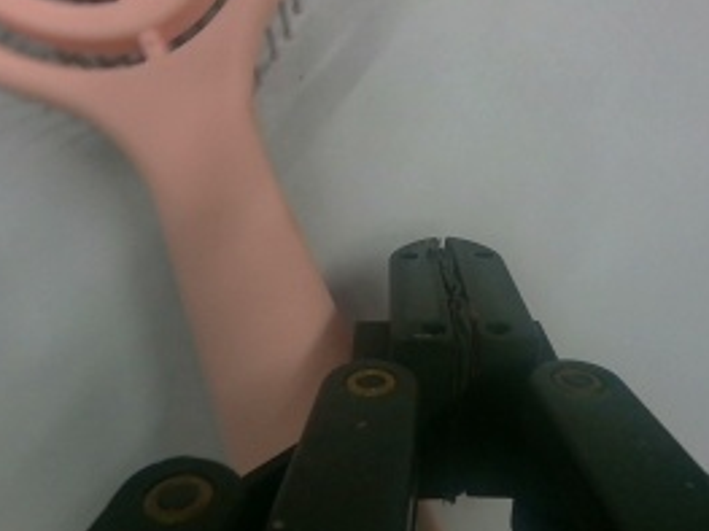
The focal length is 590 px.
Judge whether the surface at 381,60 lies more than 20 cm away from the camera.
no
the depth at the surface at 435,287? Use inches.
approx. 3 in
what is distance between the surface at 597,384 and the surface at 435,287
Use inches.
approx. 1 in
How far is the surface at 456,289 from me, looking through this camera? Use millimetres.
approx. 87 mm
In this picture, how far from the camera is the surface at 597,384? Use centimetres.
approx. 7 cm
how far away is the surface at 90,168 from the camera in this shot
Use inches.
approx. 5 in
